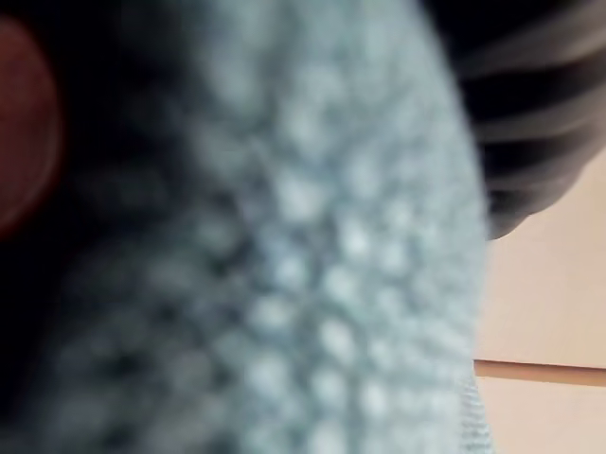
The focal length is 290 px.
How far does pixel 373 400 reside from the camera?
0.065 m

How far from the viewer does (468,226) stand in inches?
3.72

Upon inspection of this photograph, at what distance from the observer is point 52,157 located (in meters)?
0.054

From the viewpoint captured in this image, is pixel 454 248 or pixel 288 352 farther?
pixel 454 248

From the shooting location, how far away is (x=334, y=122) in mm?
63

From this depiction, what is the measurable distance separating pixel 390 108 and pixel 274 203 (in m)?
0.038

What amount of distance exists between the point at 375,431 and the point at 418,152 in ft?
0.222

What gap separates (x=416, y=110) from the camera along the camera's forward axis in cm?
7.3

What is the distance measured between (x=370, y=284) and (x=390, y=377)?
23 millimetres

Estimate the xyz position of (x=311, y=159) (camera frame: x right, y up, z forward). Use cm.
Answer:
(0.0, 1.6, 6.1)

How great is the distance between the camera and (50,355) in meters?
0.045

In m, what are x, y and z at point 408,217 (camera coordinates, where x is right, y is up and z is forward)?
(0.025, 0.005, 0.072)

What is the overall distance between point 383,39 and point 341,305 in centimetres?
5.9

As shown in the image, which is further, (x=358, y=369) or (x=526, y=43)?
(x=526, y=43)

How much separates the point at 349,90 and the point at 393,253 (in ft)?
0.127

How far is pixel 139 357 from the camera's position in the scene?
0.160 ft

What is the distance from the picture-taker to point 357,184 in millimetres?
65

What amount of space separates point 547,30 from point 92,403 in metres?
0.141

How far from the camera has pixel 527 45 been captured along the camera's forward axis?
87 millimetres

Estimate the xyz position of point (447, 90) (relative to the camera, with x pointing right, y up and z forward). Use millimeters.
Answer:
(39, 41, 82)

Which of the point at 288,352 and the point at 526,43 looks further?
the point at 526,43
